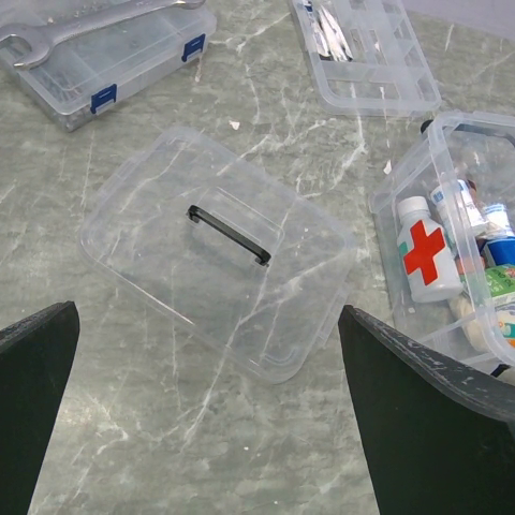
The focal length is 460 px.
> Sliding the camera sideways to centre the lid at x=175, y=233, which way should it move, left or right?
Left
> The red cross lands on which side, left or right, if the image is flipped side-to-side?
Left
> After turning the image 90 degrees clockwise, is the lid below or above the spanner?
Below
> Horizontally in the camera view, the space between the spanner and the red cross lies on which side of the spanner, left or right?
Right
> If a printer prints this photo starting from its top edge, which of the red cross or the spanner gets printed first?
The spanner
